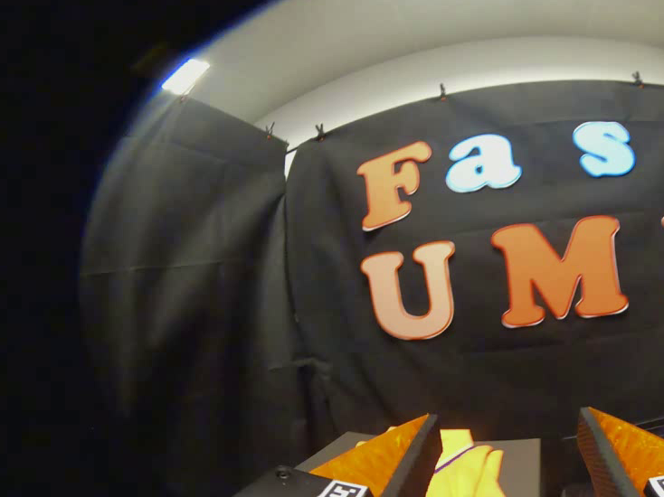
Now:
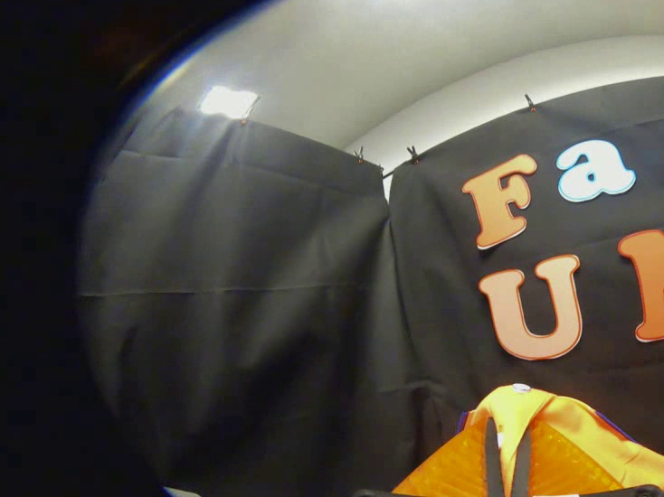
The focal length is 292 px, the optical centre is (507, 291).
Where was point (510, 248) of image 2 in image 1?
[393, 231]
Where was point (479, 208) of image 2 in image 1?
[370, 190]
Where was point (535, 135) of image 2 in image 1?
[439, 124]
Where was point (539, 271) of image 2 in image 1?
[417, 255]
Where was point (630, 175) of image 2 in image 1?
[516, 171]
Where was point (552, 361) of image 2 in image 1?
[426, 342]
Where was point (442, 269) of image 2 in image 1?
[329, 248]
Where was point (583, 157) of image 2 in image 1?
[475, 150]
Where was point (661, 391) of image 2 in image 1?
[526, 373]
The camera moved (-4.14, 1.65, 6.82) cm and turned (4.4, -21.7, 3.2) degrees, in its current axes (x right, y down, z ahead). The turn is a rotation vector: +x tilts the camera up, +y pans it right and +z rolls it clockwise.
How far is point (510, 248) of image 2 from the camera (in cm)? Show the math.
Same point in image 1: (393, 231)
Lens distortion: too large to triangulate
Estimated depth ≈ 89.3 cm
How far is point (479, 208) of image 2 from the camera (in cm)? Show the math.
Same point in image 1: (370, 190)
Lens distortion: too large to triangulate
Estimated depth ≈ 95.9 cm
